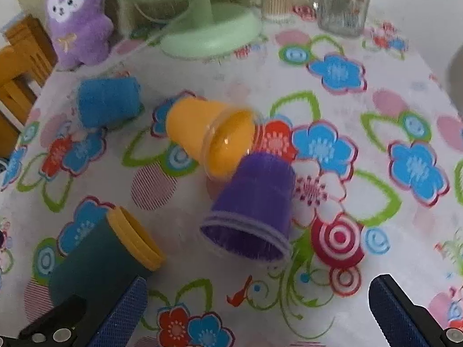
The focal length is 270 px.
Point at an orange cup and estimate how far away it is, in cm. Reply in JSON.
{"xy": [207, 137], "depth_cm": 21.8}
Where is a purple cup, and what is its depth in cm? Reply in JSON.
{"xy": [251, 207], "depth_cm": 18.5}
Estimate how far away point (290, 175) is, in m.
0.225
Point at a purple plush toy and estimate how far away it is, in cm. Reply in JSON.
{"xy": [77, 17], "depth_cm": 30.7}
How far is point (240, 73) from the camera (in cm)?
34.4
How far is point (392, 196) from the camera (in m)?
0.256
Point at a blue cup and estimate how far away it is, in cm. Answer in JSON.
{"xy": [108, 101], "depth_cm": 27.9}
